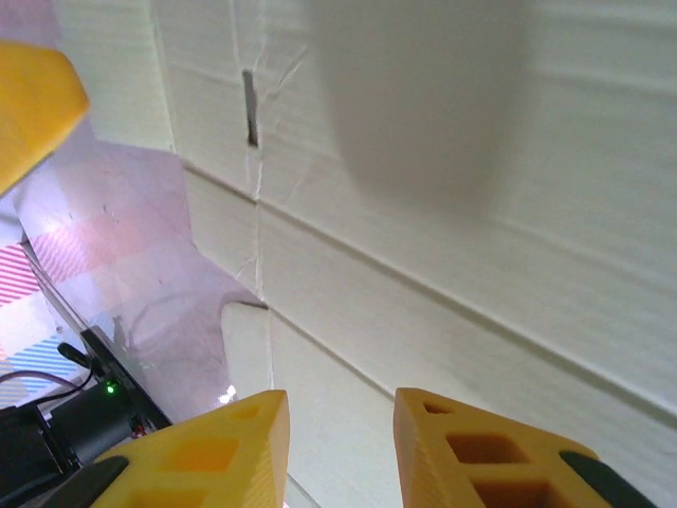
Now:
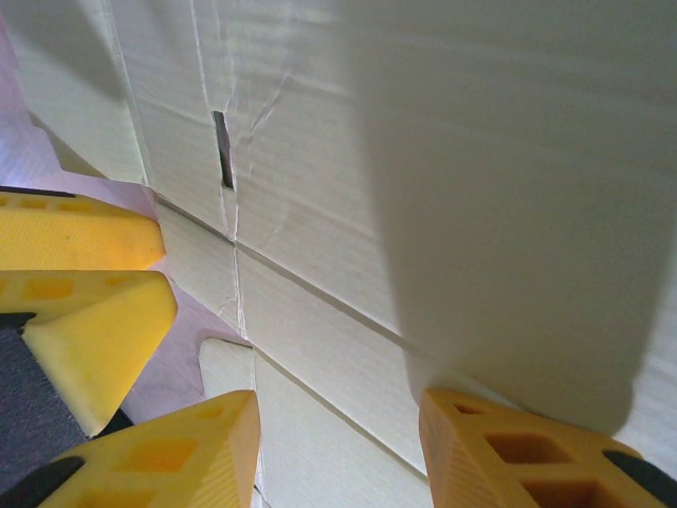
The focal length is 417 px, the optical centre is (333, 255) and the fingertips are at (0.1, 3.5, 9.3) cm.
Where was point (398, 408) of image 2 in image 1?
[407, 356]
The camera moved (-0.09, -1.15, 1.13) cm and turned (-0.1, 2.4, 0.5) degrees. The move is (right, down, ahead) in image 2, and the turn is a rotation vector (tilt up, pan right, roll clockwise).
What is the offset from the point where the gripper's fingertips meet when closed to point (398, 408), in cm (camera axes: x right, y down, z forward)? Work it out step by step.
Same point in image 1: (407, 356)
Lens distortion: small
Corrected for the turn = (407, 356) rotated by (0.1, -2.4, -0.5) degrees = (390, 354)
Parallax in y = 354 - 408 = -54 px
Pixels from centre = 354 - 255 = 99 px
Depth = (focal length * move down - pixels from centre * move ahead) / parallax = (417 * (-1.15) - 99 * 1.13) / (-54) = (-479.55 - 111.87) / (-54) = -591.42 / (-54) = 11.0 cm
Right of the camera = (x - centre x) * depth / focal length = (398 - 333) * 11.0 / 417 = 1.7 cm
Down from the camera = (y - centre y) * depth / focal length = (408 - 255) * 11.0 / 417 = 4.0 cm
Offset = (right, down, depth) - fingertips = (1.7, 4.0, 11.0) - (0.1, 3.5, 9.3) = (1.6, 0.5, 1.7) cm
Would the fingertips close on that exact spot? maybe
